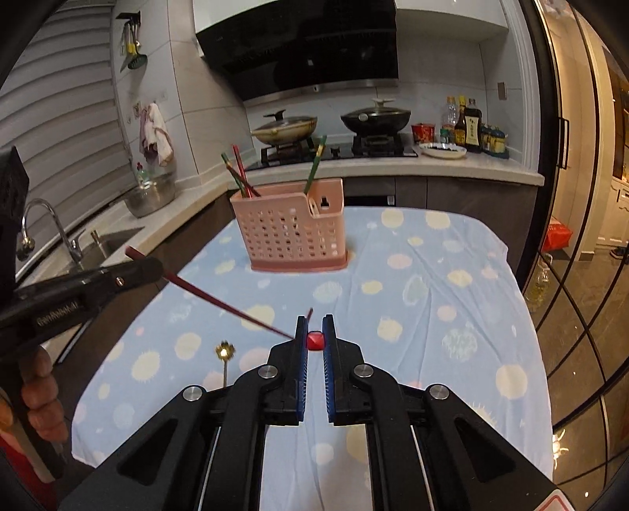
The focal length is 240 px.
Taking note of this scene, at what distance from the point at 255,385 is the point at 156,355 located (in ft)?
1.157

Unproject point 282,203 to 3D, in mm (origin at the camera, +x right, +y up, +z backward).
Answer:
(-51, 94, -364)

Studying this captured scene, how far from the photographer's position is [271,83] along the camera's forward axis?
1047 millimetres

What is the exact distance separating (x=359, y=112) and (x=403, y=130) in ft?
1.283

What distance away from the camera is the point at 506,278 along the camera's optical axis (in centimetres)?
33.3

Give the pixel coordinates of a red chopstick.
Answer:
[315, 340]

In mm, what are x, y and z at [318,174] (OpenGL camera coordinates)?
(8, 326, -843)

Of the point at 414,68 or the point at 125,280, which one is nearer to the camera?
the point at 125,280

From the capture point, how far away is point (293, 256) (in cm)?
42.8

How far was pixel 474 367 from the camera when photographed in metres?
0.230

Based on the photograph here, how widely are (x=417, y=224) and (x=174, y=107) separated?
3.479ft

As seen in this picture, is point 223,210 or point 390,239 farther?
point 223,210

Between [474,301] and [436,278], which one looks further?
[436,278]

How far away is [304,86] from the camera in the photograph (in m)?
1.062

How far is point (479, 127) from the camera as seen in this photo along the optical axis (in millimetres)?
793

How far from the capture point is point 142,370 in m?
0.284

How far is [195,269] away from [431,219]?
0.543m

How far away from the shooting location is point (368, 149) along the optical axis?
0.946 meters
